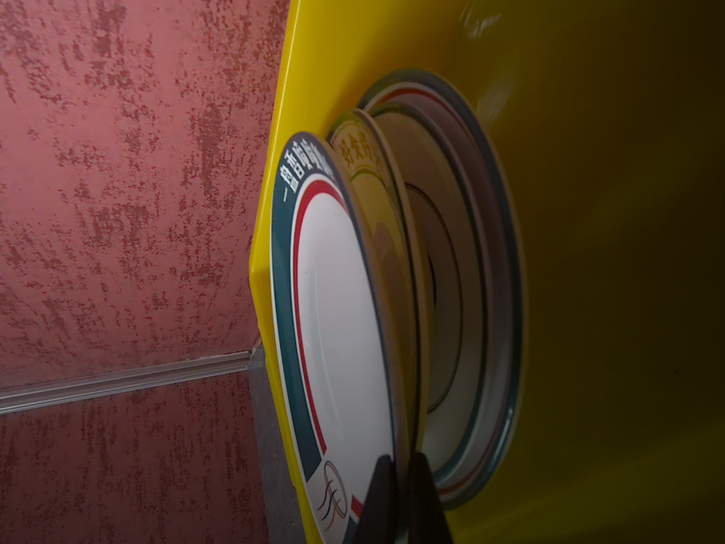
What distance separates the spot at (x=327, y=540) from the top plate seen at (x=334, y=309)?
10.1 cm
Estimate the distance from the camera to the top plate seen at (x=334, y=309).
16.9 cm
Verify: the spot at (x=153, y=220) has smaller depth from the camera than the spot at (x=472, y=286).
Nope
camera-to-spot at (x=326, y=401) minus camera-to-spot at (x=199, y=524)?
-55.9 cm
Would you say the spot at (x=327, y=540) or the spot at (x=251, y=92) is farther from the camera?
The spot at (x=251, y=92)
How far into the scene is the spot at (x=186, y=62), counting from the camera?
25.2 cm
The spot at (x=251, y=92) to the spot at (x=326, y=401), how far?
22.6 cm
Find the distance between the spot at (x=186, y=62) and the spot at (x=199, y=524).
81.9 cm
